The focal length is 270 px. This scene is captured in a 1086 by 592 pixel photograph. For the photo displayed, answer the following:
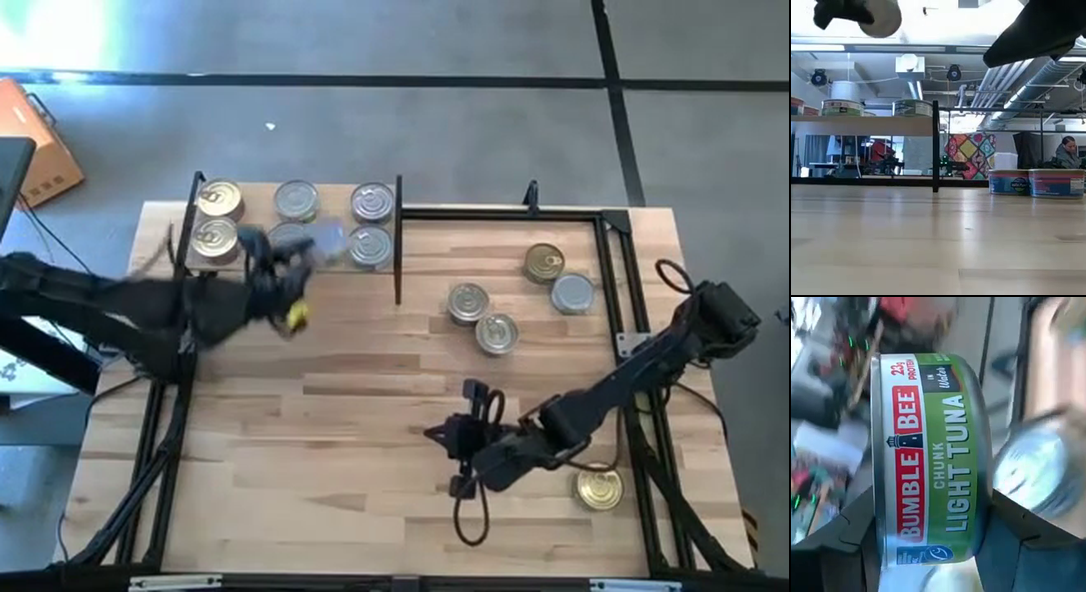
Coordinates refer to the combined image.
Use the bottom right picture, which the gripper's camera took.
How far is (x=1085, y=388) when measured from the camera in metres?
0.476

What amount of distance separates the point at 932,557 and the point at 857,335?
4.143 meters

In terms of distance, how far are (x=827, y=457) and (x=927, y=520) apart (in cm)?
358.7

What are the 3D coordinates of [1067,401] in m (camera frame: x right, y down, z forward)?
(0.222, -0.075, 0.498)

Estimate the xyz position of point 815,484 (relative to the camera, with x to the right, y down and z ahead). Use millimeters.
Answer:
(-1684, 543, 3419)

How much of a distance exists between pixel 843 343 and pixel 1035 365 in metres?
3.697

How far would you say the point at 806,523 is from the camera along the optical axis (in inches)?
133.82

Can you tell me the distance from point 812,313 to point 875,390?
4214 millimetres

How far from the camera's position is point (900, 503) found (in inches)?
2.95

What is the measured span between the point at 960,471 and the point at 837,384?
4060mm

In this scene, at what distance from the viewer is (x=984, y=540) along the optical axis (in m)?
0.083

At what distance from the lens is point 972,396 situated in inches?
3.36

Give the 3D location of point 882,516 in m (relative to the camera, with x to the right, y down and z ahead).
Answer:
(-0.016, 0.021, 0.075)

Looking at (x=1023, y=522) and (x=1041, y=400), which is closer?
(x=1023, y=522)

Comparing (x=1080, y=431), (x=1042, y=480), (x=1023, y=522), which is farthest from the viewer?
(x=1080, y=431)

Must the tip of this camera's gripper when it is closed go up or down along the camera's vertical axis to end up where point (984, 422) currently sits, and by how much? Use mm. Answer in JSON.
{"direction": "up", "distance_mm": 27}

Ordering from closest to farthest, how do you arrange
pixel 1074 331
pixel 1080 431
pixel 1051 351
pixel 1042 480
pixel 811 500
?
pixel 1042 480 < pixel 1080 431 < pixel 1074 331 < pixel 1051 351 < pixel 811 500

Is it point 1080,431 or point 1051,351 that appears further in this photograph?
point 1051,351

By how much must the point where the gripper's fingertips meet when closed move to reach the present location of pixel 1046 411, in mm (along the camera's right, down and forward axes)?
(204, -82, 421)

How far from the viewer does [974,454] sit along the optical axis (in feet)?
0.258

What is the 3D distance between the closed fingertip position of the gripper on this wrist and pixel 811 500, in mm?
3838

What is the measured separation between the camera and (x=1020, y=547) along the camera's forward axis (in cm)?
6.4

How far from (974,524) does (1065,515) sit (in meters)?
0.207

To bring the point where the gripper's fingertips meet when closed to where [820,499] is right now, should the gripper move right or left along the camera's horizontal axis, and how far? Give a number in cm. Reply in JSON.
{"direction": "left", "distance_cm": 156.1}

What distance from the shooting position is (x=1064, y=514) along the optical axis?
25.5cm

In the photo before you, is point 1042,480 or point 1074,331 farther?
point 1074,331

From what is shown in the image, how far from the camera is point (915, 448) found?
7.5 centimetres
